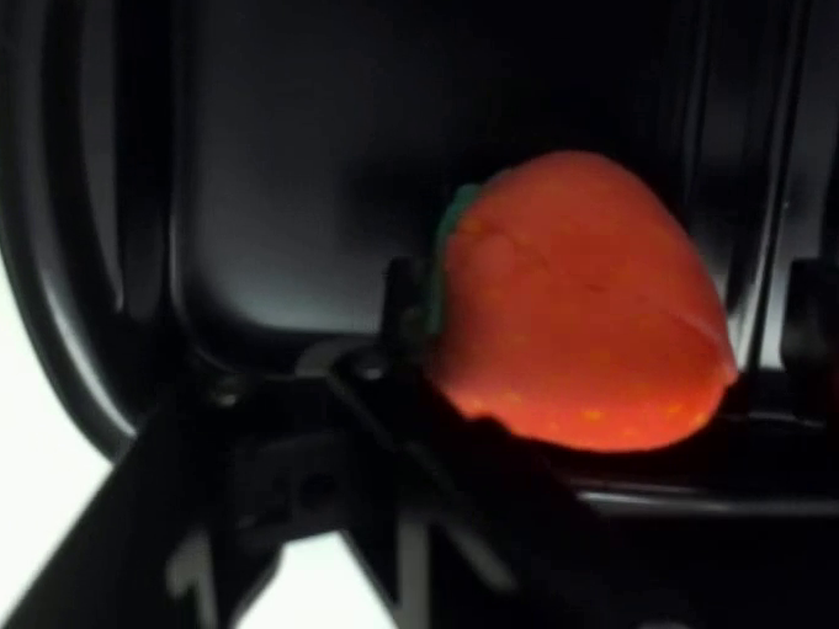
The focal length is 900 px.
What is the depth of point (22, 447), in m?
0.21
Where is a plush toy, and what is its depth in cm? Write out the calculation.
Pixel: (577, 319)
Edge pixels: (582, 153), (582, 448)
Size in pixels = 448 - 153 = 295 px
Actual size ≈ 5.4 cm
Depth = focal length * actual size / size in pixels = 900 * 5.4 / 295 = 16.5 cm
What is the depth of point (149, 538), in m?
0.09
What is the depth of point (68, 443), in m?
0.21
